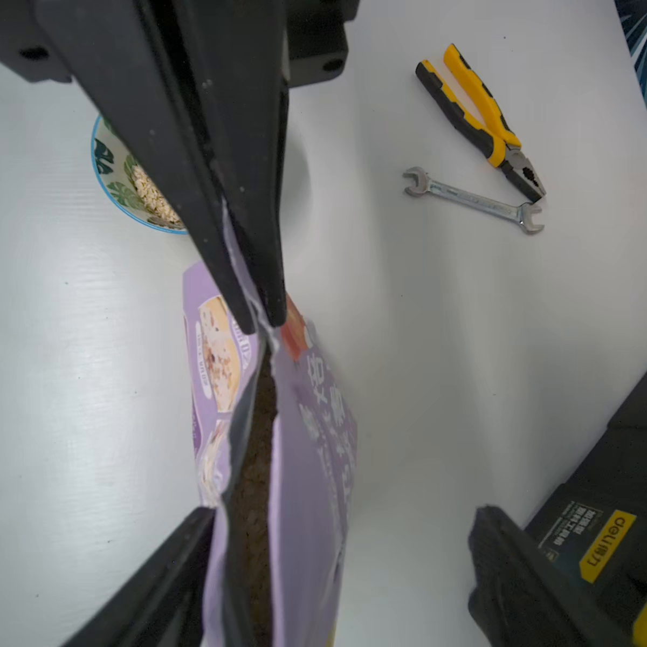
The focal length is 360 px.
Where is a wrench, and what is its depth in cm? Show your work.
Location: (471, 198)
Endpoints: (411, 181), (533, 219)
Apparent size = √((533 − 411)² + (219 − 181)²) = 128 px
True size ≈ 12.9 cm
Depth = focal length × true size ÷ apparent size = 360 × 12.9 ÷ 128 = 36.3 cm
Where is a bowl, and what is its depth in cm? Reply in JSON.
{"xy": [111, 169], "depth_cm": 25.7}
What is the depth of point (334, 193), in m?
0.336
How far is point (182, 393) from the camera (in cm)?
28.2
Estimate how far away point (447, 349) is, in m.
0.331
